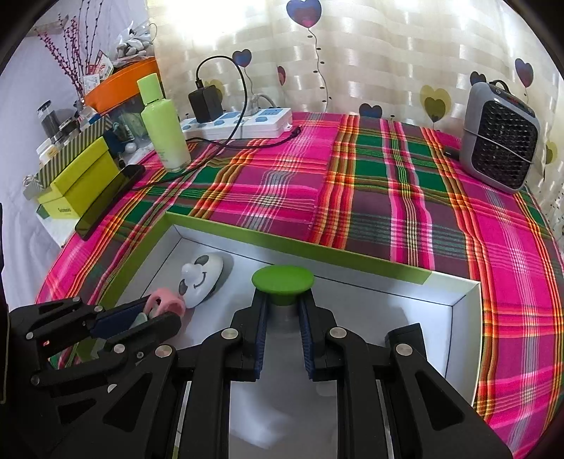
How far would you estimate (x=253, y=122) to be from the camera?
294 mm

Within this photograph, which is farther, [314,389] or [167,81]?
[167,81]

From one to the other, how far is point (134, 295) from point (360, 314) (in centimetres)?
17.3

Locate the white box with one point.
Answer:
[369,270]

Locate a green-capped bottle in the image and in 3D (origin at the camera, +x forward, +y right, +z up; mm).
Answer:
[283,280], at (111, 2, -23)

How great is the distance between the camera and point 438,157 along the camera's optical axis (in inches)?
8.95

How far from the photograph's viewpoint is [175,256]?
0.178m

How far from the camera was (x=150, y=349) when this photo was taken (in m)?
0.094

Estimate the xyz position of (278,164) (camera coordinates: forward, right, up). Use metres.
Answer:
(0.248, -0.003, 0.086)

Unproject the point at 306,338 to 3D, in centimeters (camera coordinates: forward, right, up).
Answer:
(8.1, 1.1, -4.1)

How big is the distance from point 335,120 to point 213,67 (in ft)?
1.032

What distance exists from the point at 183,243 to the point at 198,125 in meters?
0.267

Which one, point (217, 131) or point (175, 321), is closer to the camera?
point (175, 321)

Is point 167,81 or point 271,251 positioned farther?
point 167,81

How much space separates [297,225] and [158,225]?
4.67 inches

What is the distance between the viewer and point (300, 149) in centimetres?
26.6

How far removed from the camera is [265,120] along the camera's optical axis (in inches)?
11.42

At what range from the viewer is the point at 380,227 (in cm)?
16.6

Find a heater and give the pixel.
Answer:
(501, 141)

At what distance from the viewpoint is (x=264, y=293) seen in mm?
108
